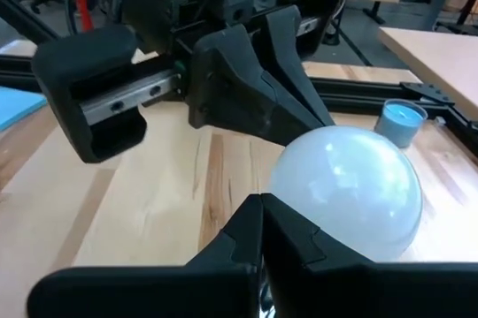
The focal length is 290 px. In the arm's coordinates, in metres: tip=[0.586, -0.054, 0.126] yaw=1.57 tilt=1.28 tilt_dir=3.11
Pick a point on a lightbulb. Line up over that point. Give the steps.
Lightbulb: pixel (343, 179)
Where the gripper would land: below the picture
Gap right in the picture ~ 0.029 m
Gap up in the picture ~ 0.009 m
Picture right, in the arm's axes = (cos(yaw), sin(yaw)) = (cos(1.57), sin(1.57)) = (0.001, 1.000)
Picture up, in the arm's axes = (-sin(yaw), cos(yaw)) = (-1.000, 0.001)
Move = gap right * picture right + gap up * picture up = 0.029 * (0.001, 1.000) + 0.009 * (-1.000, 0.001) = (-0.009, 0.029) m
Goal = tip + move = (0.586, -0.054) + (-0.009, 0.029) = (0.577, -0.025) m
Distance to move = sqrt((-0.009)**2 + 0.029**2) = 0.030 m
Lined up already (within 0.02 m)? 0.030 >= 0.02, so no
